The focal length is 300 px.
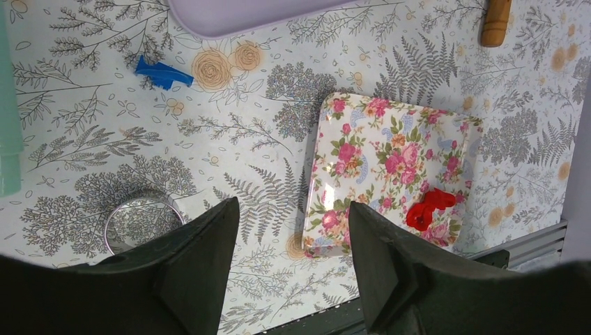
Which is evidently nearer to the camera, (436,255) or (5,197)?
(436,255)

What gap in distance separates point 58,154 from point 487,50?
1.871 feet

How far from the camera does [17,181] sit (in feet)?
0.851

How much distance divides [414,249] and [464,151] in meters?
0.463

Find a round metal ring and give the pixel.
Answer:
(139, 223)

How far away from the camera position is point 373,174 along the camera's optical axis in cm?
41.5

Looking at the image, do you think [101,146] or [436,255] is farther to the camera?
[101,146]

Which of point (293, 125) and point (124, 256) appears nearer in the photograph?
point (124, 256)

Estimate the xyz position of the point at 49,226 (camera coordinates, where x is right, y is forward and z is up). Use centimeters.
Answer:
(-23.2, 27.8, -5.2)

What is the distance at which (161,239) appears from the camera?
0.093m

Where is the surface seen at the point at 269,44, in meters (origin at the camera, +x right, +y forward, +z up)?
(-0.030, 0.323, 0.137)

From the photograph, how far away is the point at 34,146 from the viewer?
0.261 meters

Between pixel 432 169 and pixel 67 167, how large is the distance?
45.9cm

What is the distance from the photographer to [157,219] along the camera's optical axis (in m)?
0.316

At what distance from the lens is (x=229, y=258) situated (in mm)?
132

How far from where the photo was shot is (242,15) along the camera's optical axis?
11.94 inches

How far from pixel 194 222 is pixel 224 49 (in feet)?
0.807

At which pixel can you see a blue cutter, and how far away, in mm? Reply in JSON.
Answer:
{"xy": [164, 72], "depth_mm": 261}

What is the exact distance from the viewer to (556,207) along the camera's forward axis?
0.648 metres
